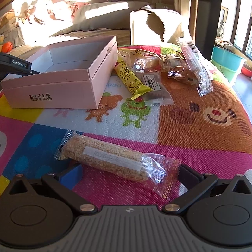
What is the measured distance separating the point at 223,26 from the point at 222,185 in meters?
4.019

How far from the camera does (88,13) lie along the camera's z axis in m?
0.999

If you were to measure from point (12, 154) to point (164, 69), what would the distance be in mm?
286

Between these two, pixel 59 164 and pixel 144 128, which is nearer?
pixel 59 164

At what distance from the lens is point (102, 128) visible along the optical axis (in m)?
0.195

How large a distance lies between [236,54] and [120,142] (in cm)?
346.6

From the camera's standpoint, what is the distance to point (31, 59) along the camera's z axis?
26.6 cm

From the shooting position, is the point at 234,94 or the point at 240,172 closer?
the point at 240,172

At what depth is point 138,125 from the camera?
0.197 meters

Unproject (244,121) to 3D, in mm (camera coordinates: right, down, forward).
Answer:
(216, -10, 198)

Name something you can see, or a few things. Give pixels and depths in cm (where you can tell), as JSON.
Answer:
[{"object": "yellow snack bar", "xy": [131, 81], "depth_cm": 23.6}, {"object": "teal bucket", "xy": [227, 62], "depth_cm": 94.2}, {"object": "clear wrapper", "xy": [106, 157]}, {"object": "long clear packet", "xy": [195, 63]}]

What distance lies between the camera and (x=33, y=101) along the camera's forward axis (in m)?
0.215

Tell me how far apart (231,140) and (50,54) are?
1.471ft

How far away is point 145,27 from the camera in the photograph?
555 mm

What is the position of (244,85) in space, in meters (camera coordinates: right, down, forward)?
(1.563, -0.560, 1.397)

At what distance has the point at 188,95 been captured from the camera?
0.779 feet

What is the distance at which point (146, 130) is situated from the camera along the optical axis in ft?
0.624

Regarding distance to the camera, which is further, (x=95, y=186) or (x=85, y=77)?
(x=85, y=77)
